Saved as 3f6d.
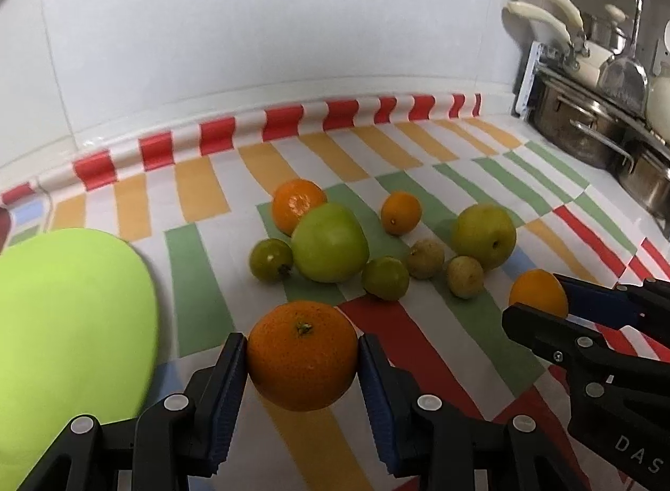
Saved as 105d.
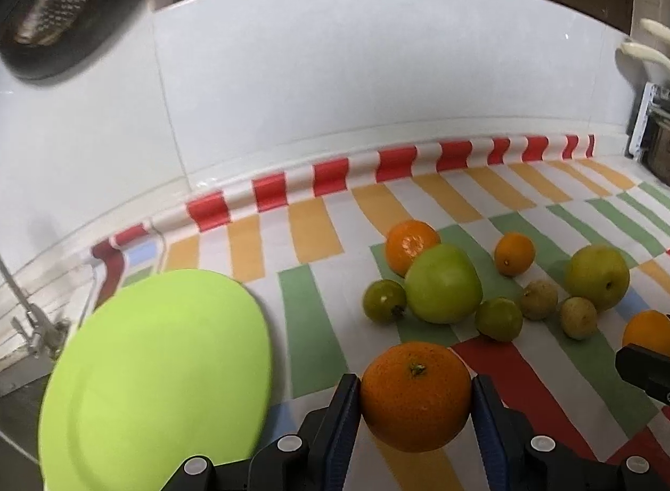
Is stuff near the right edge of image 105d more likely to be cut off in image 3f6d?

No

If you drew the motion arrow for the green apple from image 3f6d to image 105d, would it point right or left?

Right

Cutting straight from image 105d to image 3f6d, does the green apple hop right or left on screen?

Left

